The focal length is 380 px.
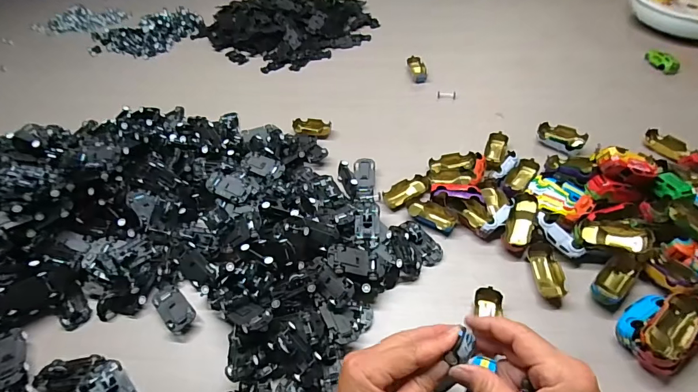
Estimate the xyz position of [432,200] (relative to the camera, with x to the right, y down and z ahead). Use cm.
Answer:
(10.8, 0.6, 49.0)

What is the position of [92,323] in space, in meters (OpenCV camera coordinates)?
(-0.287, 0.143, 0.426)

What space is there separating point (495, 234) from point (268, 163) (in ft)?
1.033

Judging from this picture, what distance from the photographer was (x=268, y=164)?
53.8 cm

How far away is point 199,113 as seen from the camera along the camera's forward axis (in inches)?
26.22

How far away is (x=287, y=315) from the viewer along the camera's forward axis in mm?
384

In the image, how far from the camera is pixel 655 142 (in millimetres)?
542

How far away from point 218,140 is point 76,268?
0.237 metres

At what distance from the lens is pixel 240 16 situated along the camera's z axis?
809mm

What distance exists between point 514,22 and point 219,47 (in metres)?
0.639

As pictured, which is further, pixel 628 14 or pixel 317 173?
pixel 628 14

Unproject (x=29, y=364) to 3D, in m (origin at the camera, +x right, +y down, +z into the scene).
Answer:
(-0.330, 0.174, 0.393)

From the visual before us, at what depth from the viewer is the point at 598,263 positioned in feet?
1.384

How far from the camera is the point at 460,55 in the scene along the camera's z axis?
0.723 metres

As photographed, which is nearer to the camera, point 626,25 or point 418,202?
point 418,202

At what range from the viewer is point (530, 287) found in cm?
41.8

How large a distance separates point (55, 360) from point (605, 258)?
23.44 inches

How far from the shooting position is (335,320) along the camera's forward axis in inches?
15.07

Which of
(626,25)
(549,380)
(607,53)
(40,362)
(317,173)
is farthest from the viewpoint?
(626,25)

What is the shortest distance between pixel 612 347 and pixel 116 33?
1093mm

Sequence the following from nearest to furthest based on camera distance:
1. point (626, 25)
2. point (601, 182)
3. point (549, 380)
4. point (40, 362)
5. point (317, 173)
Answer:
point (549, 380) → point (40, 362) → point (601, 182) → point (317, 173) → point (626, 25)

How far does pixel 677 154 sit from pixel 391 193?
0.394 metres

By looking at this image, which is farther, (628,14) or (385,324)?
(628,14)
